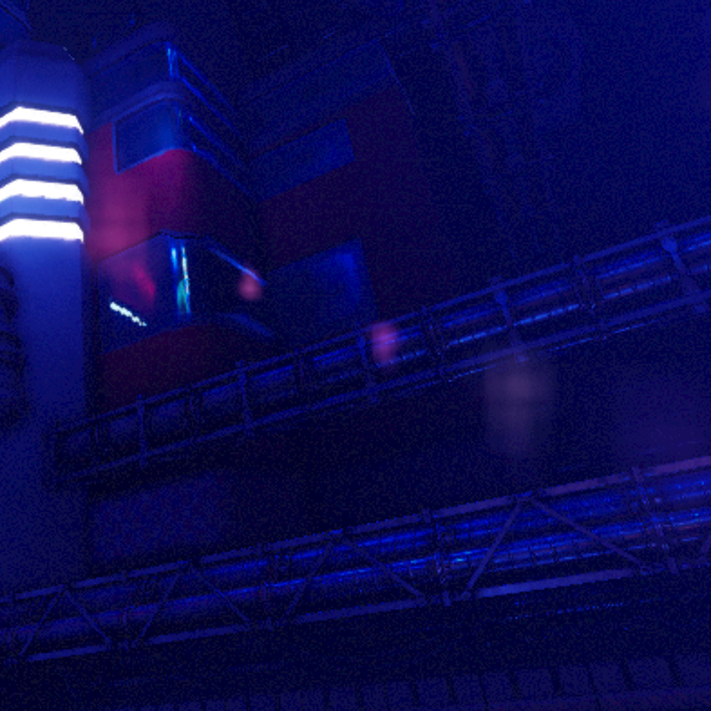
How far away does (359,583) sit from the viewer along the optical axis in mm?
15751

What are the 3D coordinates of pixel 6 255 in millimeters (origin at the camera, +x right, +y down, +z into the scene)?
(-17616, -5016, 27486)

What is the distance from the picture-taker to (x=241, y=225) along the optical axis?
109 ft

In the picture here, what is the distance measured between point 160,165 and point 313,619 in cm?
2376

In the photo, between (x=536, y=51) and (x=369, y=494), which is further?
(x=536, y=51)

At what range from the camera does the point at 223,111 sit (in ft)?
121

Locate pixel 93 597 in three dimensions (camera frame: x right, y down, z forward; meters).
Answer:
(-9.04, 8.26, 19.87)

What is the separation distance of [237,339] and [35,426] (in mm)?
10101

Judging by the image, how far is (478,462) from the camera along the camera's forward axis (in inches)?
1087

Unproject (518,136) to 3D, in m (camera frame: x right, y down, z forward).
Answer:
(7.33, -10.01, 26.30)

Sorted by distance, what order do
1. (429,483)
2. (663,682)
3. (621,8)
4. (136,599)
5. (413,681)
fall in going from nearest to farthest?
(663,682), (413,681), (136,599), (429,483), (621,8)

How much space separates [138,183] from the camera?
29774 millimetres

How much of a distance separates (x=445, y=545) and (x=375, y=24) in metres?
33.4

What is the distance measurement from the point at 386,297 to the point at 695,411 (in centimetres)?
1714

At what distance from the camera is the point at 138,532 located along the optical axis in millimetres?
24211

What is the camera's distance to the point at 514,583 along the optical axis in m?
14.5

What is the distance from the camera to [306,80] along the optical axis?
123 ft

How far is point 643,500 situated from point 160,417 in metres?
17.4

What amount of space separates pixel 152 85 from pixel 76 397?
59.7ft

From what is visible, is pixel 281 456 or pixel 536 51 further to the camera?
pixel 536 51

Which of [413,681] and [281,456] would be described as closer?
[413,681]

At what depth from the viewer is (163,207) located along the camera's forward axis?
28753 mm

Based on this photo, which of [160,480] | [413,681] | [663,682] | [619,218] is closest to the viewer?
[663,682]
